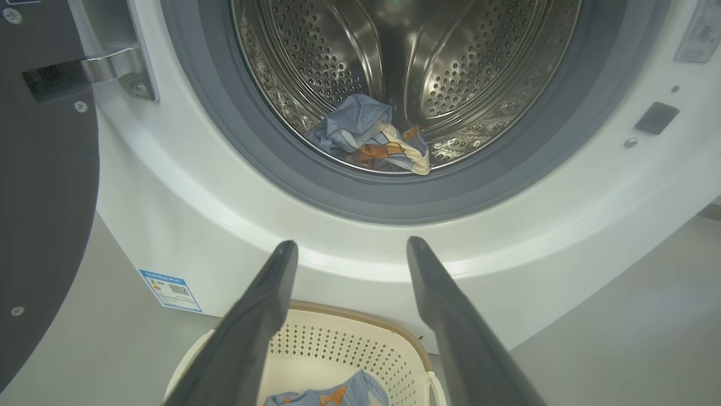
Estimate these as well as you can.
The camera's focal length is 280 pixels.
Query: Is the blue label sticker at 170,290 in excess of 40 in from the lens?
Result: no
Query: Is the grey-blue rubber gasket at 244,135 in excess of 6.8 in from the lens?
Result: yes
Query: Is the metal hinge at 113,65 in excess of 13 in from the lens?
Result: no
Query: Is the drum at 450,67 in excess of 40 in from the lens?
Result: no
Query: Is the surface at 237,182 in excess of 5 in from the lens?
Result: yes
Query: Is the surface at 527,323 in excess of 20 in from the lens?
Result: no
